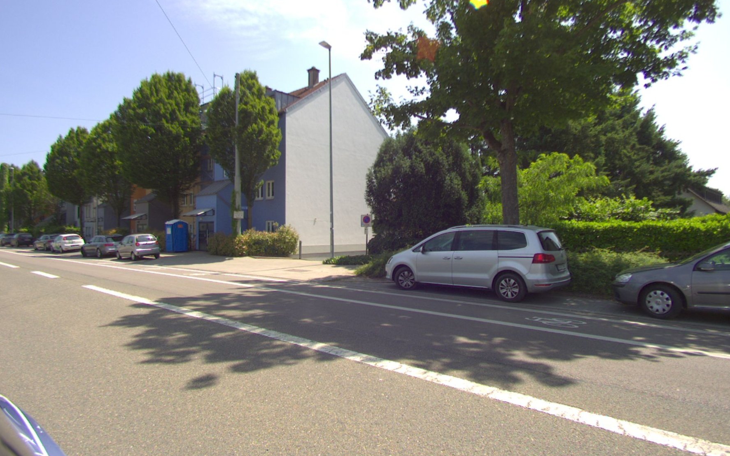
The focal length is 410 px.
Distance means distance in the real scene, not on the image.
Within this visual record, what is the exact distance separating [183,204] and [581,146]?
105ft

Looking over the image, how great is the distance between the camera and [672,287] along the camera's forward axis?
743cm

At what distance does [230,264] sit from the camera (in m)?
21.2

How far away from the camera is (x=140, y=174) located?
29.1 metres

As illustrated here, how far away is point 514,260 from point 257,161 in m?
18.2

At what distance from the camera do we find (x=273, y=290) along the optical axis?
10.7m

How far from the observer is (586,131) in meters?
26.2

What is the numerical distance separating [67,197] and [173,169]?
2309 cm

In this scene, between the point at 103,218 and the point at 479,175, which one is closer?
the point at 479,175

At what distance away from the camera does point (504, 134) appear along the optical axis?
41.7 ft

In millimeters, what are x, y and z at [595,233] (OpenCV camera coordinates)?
(7816, 200, 14148)

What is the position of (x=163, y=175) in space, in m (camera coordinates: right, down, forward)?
(-15.43, -3.92, 31.02)

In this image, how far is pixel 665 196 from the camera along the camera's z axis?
36.1 m

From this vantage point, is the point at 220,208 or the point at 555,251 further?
the point at 220,208

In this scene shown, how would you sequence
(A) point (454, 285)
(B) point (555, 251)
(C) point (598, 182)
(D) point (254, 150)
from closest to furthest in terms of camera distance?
(B) point (555, 251), (A) point (454, 285), (C) point (598, 182), (D) point (254, 150)

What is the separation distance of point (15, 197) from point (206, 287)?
61642 millimetres

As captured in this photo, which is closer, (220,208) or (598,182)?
(598,182)

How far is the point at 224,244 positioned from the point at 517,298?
63.0 ft

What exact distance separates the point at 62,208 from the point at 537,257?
193ft

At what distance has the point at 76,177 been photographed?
37.6 meters

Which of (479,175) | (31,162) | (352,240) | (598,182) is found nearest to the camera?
(598,182)

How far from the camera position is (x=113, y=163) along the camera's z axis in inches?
1455

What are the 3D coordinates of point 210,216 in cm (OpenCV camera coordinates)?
(-1076, -80, 2826)
